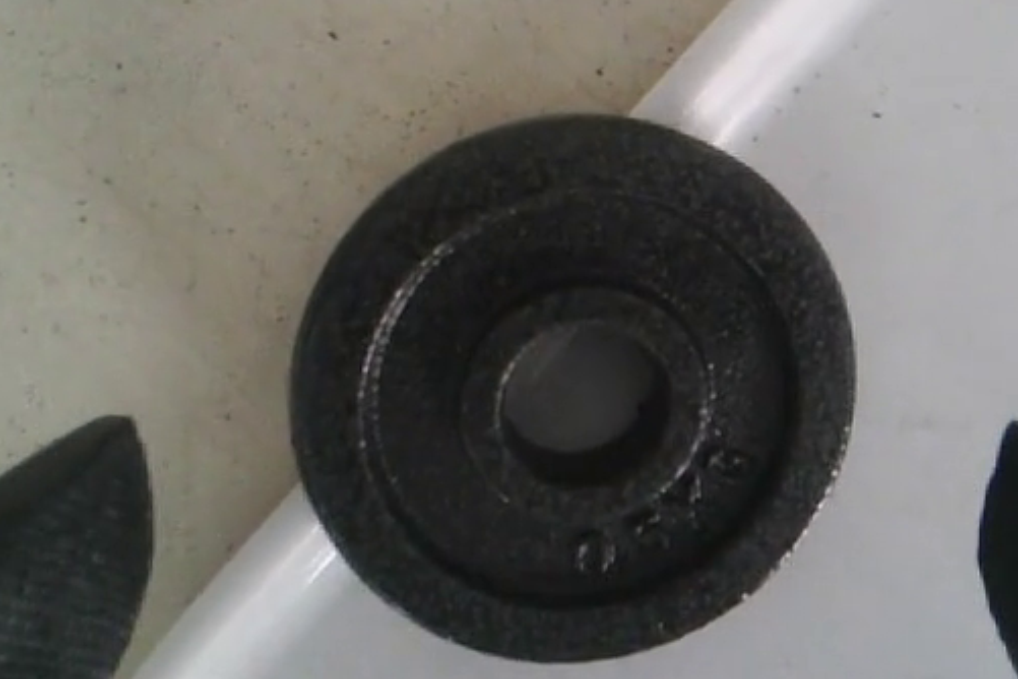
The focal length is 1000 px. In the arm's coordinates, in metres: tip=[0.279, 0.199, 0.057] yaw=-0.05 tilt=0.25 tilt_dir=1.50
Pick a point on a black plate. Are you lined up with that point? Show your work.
Black plate: pixel (574, 389)
Going straight down, the gripper lands at: (569, 374)
Error right in the image ~ 0.000 m
Error up in the image ~ -0.003 m
Image right, in the arm's axes = (cos(yaw), sin(yaw)) = (cos(-0.05), sin(-0.05)) = (0.999, -0.050)
Image up, in the arm's axes = (-sin(yaw), cos(yaw)) = (0.050, 0.999)
Move = error right * image right + error up * image up = 0.000 * (0.999, -0.050) + (-0.003) * (0.050, 0.999) = (0.000, -0.003) m
Goal = tip + move = (0.279, 0.199) + (0.000, -0.003) = (0.279, 0.196) m
Distance to move = sqrt(0.000**2 + (-0.003)**2) = 0.003 m
Lined up (within 0.02 m)? 0.003 < 0.02, so yes
